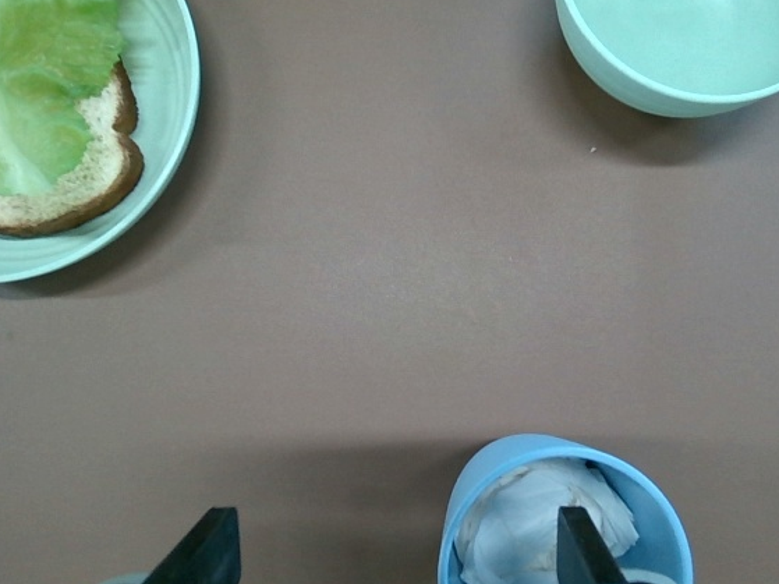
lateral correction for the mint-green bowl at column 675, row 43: right
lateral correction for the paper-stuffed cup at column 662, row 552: right
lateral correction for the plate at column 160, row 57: left
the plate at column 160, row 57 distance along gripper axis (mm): 131
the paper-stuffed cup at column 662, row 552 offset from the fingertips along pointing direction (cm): 1.9
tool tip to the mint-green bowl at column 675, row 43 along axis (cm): 12.8
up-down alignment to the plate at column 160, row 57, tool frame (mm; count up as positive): 185
